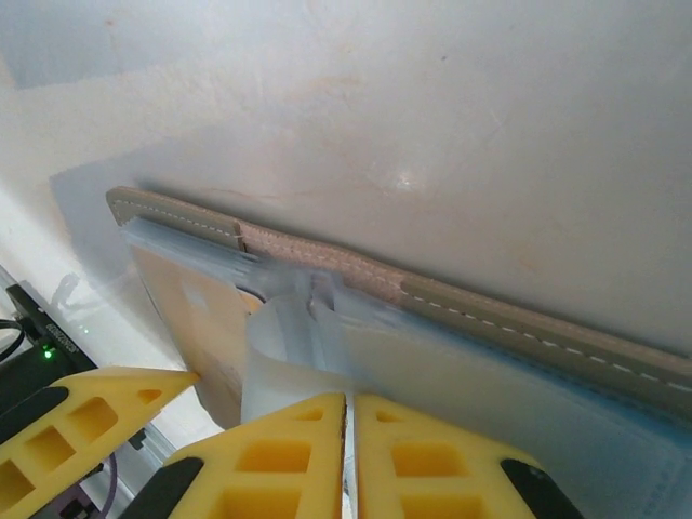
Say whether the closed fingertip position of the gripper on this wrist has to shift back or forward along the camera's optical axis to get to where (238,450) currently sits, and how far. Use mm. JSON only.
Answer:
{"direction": "back", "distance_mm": 28}

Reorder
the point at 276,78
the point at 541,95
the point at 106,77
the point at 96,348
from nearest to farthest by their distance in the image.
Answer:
the point at 541,95
the point at 276,78
the point at 106,77
the point at 96,348

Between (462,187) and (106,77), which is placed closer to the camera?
(462,187)

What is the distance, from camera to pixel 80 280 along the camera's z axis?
24.3 centimetres

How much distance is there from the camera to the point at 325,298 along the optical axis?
0.274 ft

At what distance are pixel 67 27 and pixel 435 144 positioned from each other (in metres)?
0.11

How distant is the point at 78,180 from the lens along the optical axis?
0.16 meters

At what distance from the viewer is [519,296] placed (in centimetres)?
6.6

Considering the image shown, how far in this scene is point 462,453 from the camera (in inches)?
2.59

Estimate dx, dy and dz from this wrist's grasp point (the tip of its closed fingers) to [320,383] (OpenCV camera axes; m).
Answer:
(-0.006, -0.007, -0.003)

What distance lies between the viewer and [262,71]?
77mm

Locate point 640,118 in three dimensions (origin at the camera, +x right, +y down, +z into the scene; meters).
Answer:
(0.032, -0.015, 0.046)

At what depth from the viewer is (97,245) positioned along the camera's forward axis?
0.19 metres

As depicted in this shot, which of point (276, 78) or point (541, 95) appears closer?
point (541, 95)

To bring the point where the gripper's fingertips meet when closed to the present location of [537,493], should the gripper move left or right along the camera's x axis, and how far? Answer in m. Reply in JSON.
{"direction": "right", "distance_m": 0.024}

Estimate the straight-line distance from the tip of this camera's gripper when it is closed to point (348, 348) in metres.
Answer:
0.02

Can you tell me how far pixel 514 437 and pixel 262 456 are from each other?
0.04m

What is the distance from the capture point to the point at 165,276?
11.8 cm

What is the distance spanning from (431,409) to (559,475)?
0.02m

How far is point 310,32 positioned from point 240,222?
0.04 meters

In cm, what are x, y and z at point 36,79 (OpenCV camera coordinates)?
(-10.4, -6.1, 14.2)

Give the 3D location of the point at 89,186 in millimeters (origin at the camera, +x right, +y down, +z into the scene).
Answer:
(-97, -28, 160)

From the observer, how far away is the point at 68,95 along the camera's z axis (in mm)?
133

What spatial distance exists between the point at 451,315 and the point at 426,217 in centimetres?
1.7

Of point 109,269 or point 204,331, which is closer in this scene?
point 204,331

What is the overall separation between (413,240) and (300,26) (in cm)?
3.9

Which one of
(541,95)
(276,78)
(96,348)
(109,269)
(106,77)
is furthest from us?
(96,348)
